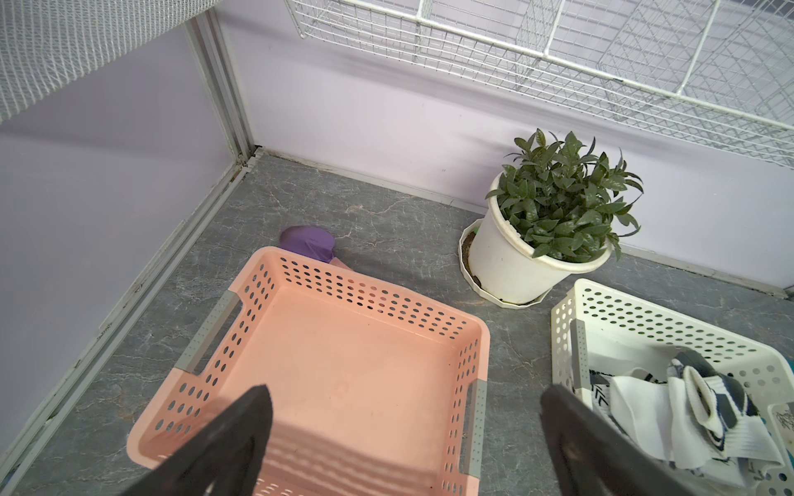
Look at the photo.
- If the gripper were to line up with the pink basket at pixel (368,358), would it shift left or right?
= left
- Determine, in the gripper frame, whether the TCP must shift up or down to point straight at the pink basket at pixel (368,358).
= down
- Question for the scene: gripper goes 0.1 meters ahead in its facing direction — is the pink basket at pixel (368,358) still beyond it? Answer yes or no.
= yes
